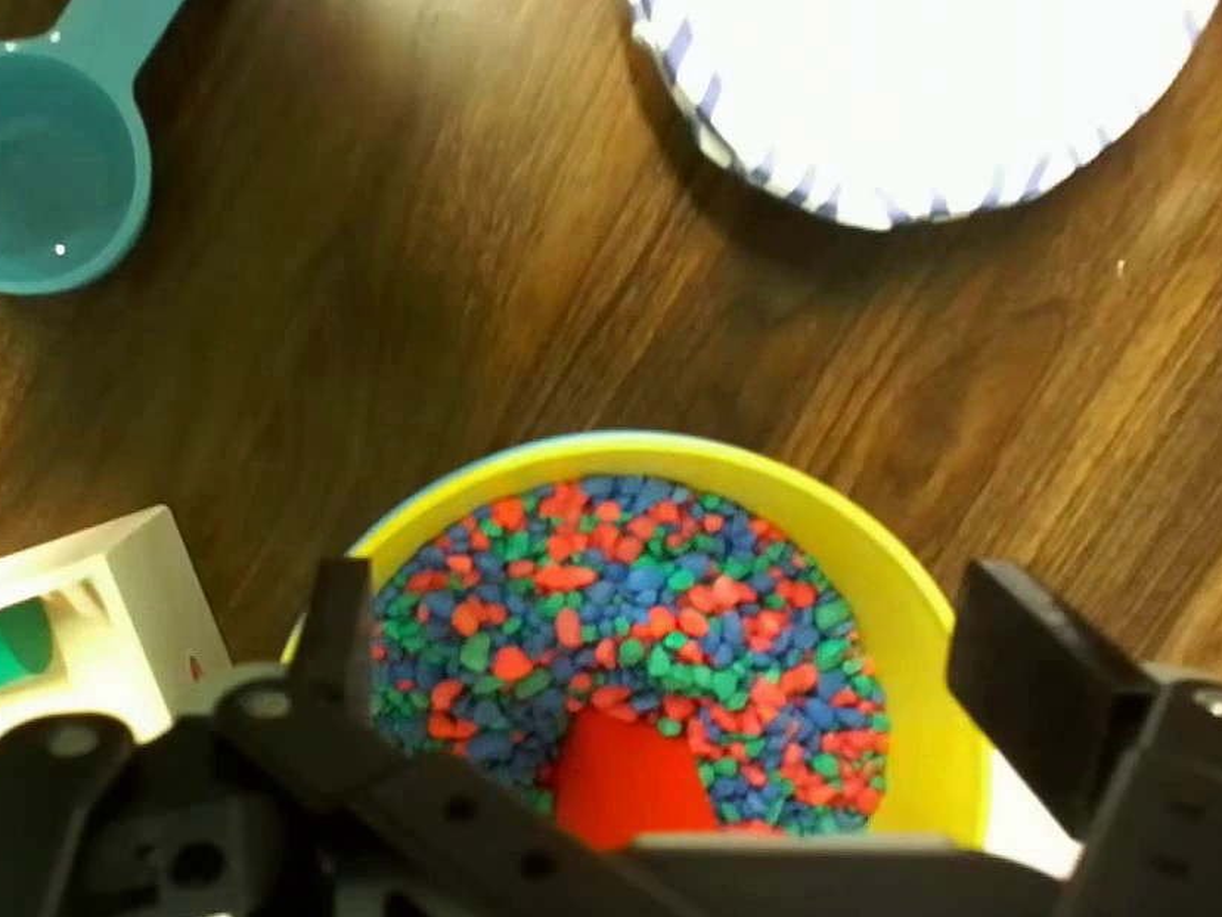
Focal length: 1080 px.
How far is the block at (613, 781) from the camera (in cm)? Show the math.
Real size: about 3.6 cm
Edge pixels: (554, 781), (698, 781)
Size in pixels = 698 - 554 = 144 px
Distance from the camera = focal length * real size / size in pixels = 1080 * 3.6 / 144 = 27.0 cm
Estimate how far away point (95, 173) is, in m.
0.29
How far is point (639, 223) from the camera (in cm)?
30.9
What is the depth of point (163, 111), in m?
0.30
